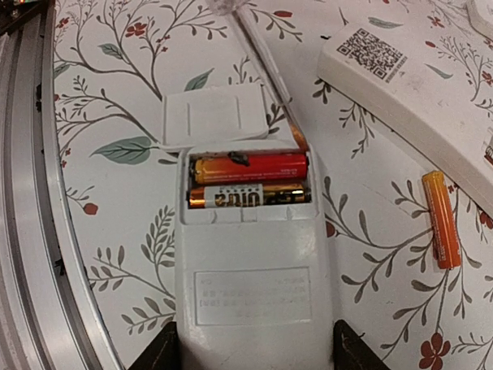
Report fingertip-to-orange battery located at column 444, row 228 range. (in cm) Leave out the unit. 8.8
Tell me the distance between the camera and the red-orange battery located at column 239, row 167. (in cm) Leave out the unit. 10.1
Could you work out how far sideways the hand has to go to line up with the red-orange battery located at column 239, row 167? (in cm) 0.6 left
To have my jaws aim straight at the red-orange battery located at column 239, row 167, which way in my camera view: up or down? up
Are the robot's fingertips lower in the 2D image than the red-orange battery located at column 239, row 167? yes
